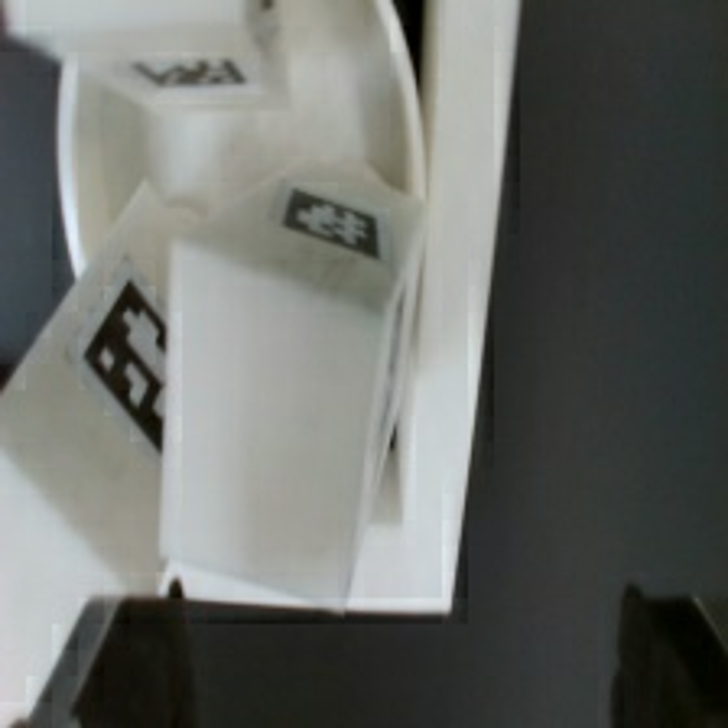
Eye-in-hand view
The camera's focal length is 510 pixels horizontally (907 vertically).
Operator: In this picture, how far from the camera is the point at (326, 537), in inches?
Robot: 3.8
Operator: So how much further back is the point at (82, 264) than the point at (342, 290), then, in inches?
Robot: 2.1
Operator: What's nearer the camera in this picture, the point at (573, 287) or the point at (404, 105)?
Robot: point at (404, 105)
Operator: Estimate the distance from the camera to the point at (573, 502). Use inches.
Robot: 8.2
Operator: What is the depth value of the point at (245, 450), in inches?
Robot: 3.6
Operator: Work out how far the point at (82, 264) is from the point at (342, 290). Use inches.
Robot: 3.7
